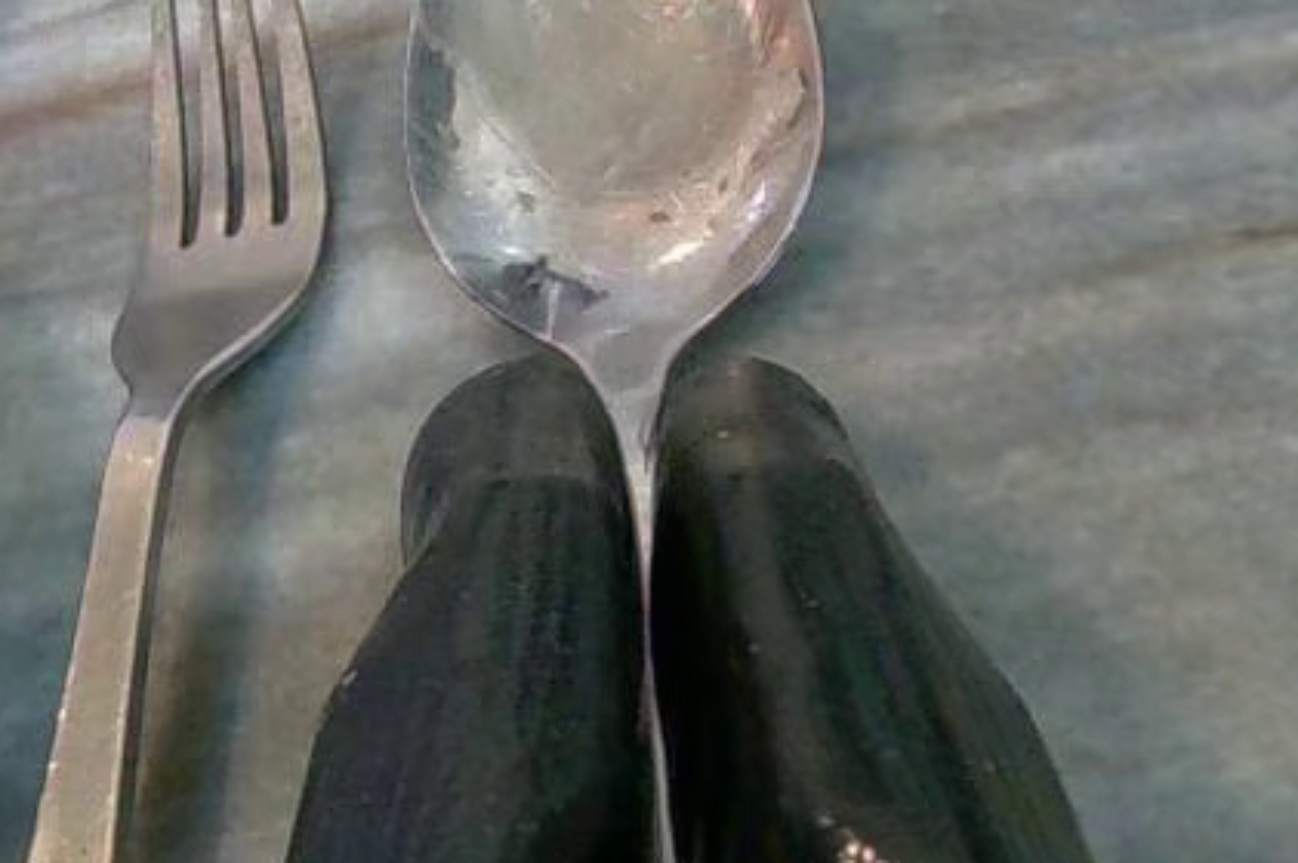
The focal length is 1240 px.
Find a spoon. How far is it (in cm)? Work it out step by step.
Location: (615, 57)
Edges: (404, 78), (803, 204)
Apparent span = √((803 - 404)² + (204 - 78)²) = 418 px
Actual span ≈ 4.5 cm
Depth = focal length × actual span / apparent span = 1240 × 4.5 / 418 = 13.3 cm
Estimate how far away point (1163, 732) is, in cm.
8.5
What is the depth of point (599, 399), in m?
0.102
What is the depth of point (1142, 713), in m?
0.086
